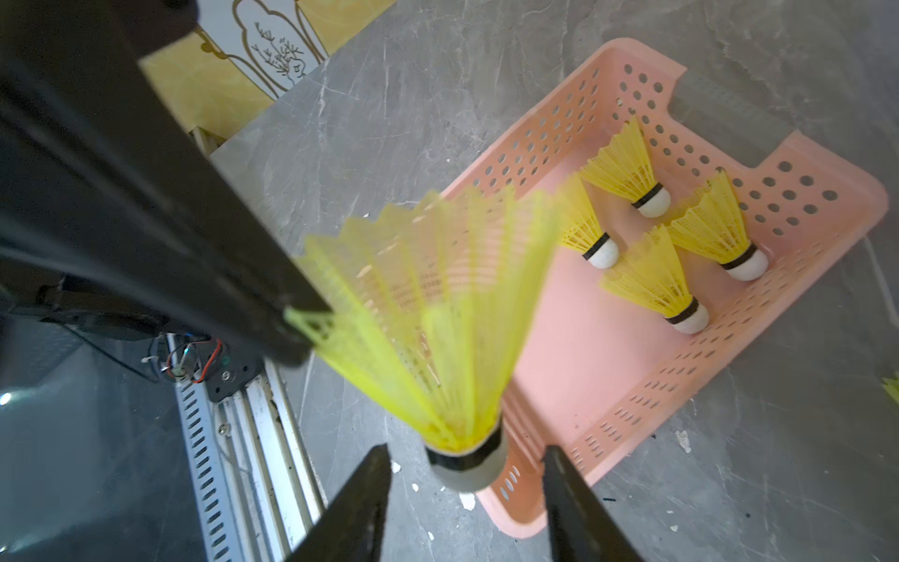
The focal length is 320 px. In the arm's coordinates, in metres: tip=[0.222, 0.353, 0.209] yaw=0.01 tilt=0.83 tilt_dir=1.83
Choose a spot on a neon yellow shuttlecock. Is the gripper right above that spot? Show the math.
Neon yellow shuttlecock: pixel (619, 172)
Spot straight below the gripper: (518, 423)
Offset right in the picture: about 0.099 m
Offset up in the picture: about 0.192 m
Picture right, in the arm's axes = (cos(yaw), sin(yaw)) = (cos(0.01), sin(0.01)) = (1.000, 0.010)
Picture up, in the arm's axes = (-sin(yaw), cos(yaw)) = (-0.010, 1.000)
Move = offset right * picture right + offset up * picture up = 0.099 * (1.000, 0.010) + 0.192 * (-0.010, 1.000) = (0.097, 0.193) m
Goal = tip + move = (0.222, 0.353) + (0.097, 0.193) = (0.319, 0.546) m
Distance to move = sqrt(0.097^2 + 0.193^2) = 0.216 m
Lined up (within 0.02 m)? 0.216 >= 0.02, so no
